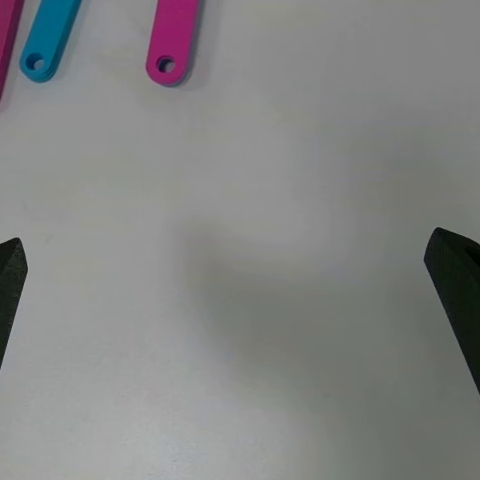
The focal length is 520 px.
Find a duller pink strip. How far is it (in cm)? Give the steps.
Pixel: (177, 15)
Edges: (152, 25), (195, 33)
Span in pixels = sqrt((195 - 152)^2 + (33 - 25)^2) = 44 px
Real span: about 2.1 cm
Distance from the camera = focal length * real span / span in pixels = 520 * 2.1 / 44 = 24.8 cm
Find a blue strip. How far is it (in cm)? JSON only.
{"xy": [56, 39], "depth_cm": 26.6}
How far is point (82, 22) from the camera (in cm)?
27.4
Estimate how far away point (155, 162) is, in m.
0.258
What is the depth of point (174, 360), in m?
0.242
